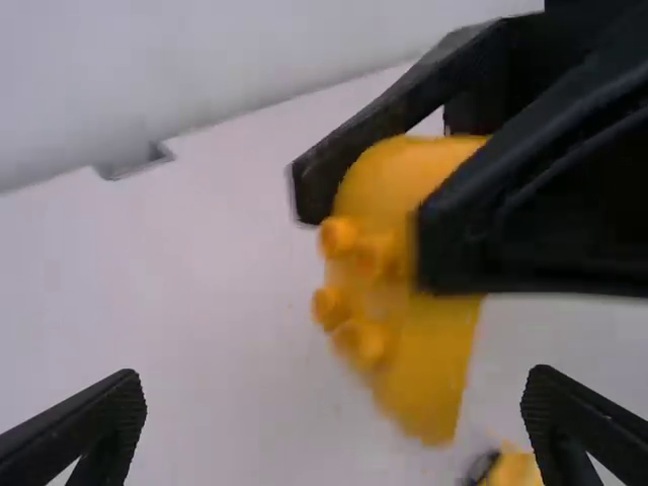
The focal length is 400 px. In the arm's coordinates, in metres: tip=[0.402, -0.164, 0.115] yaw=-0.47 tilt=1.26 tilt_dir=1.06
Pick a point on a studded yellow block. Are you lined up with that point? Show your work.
Studded yellow block: at (435, 345)
Where the gripper would land, going straight down: (334, 390)
Gap right in the image: about 0.016 m
Gap up in the image: about -0.003 m
Image right, in the arm's axes = (cos(yaw), sin(yaw)) = (cos(-0.47), sin(-0.47)) = (0.892, -0.453)
Image up, in the arm's axes = (-sin(yaw), cos(yaw)) = (0.453, 0.892)
Move = gap right * image right + gap up * image up = 0.016 * (0.892, -0.453) + (-0.003) * (0.453, 0.892) = (0.013, -0.010) m
New position = tip + move = (0.402, -0.164) + (0.013, -0.010) = (0.415, -0.174) m
Length of the move = sqrt(0.013^2 + (-0.010)^2) = 0.016 m
Lined up (within 0.02 m)? 0.016 < 0.02, so yes
